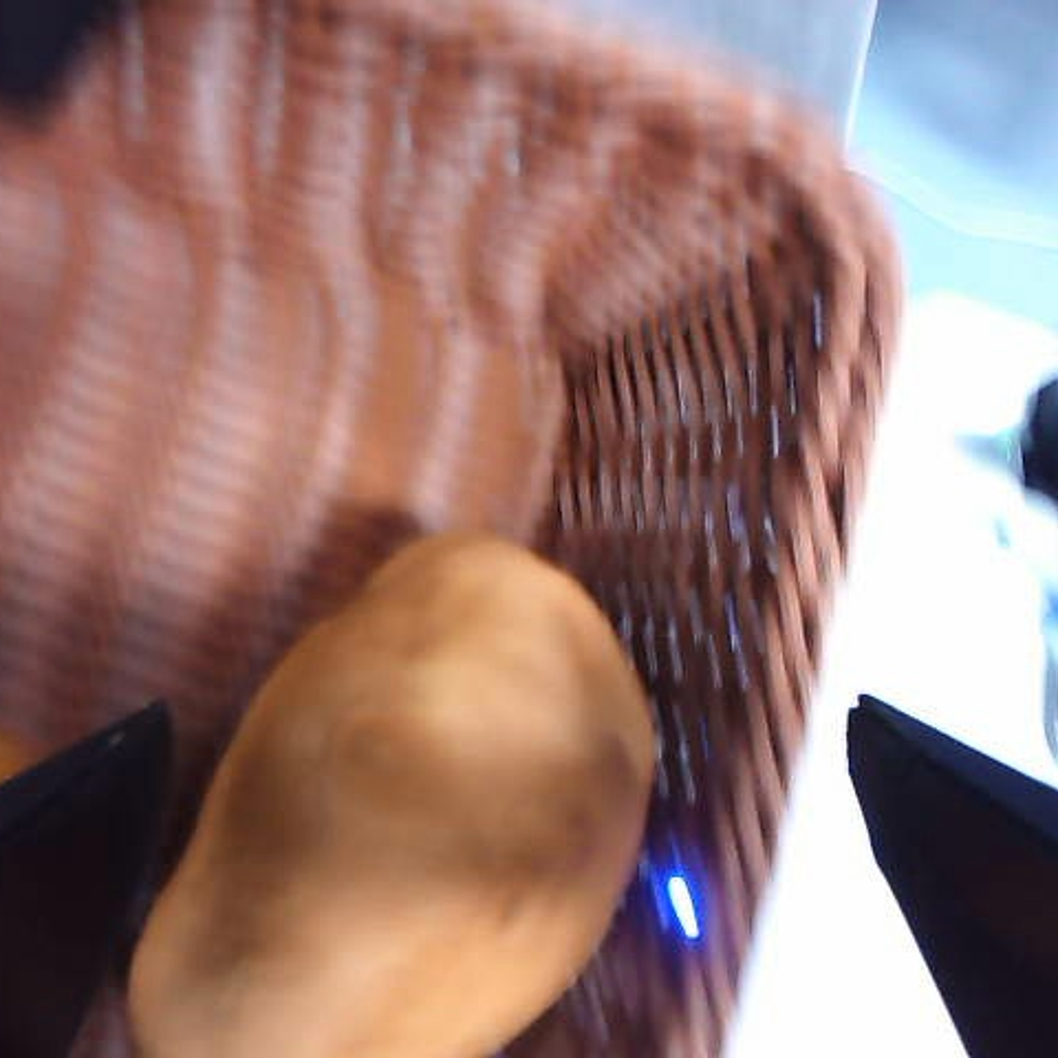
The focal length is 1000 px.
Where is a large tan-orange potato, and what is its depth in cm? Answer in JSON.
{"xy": [419, 818], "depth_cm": 14.2}
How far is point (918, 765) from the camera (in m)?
0.11
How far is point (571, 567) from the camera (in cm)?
22.9
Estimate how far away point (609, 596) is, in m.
0.22
